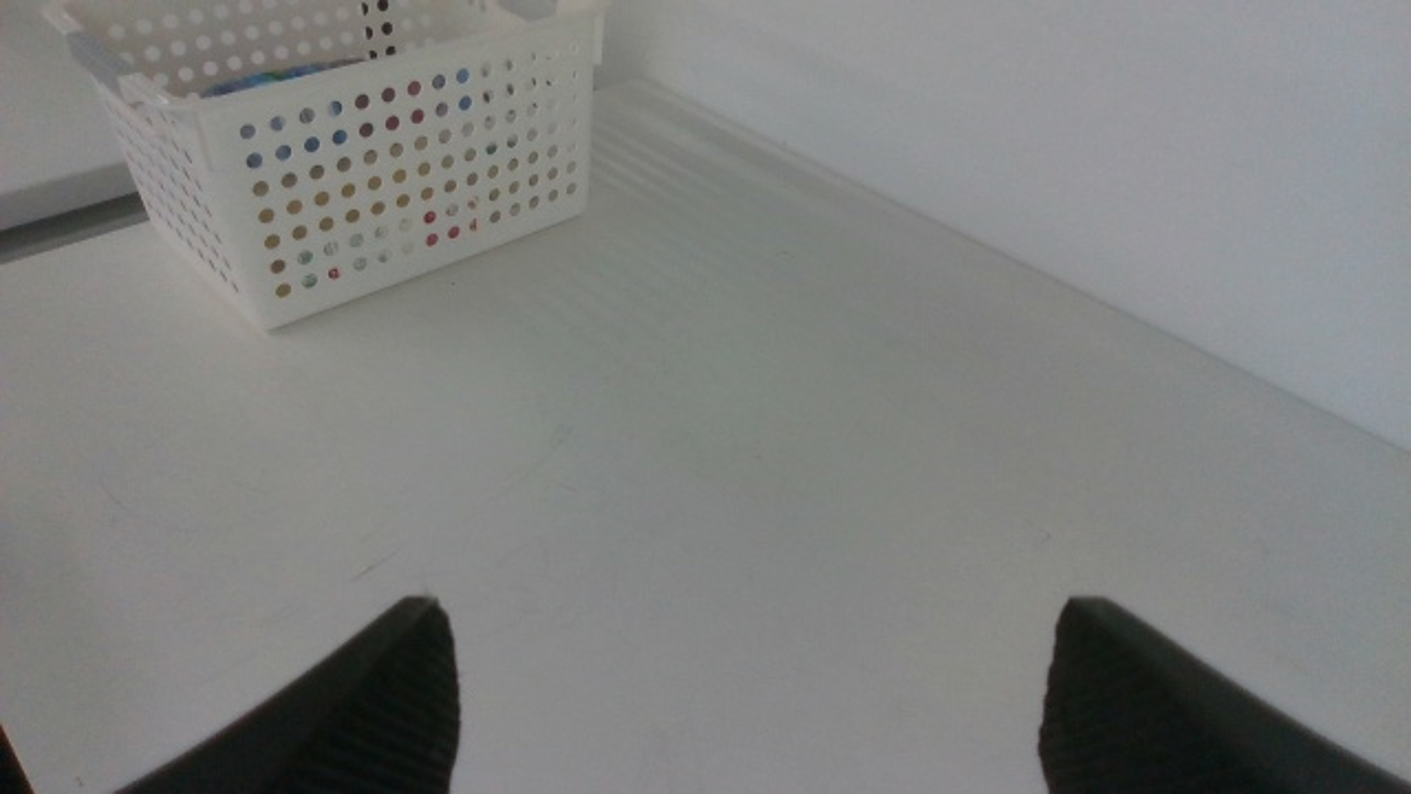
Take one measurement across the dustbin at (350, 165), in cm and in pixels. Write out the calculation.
True span ≈ 27.6 cm
Opposite edges: (128, 165), (589, 165)
Apparent span = 589 - 128 = 461 px
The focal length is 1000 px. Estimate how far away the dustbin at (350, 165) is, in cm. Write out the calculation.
Distance = focal length · true span / apparent span = 1000 · 27.6 / 461 = 59.9 cm
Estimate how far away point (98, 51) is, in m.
0.519
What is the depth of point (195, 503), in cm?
48.0
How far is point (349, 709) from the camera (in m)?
0.089
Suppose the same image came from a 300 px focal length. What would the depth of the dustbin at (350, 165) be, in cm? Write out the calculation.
Distance = focal length · true span / apparent span = 300 · 27.6 / 461 = 18.0 cm
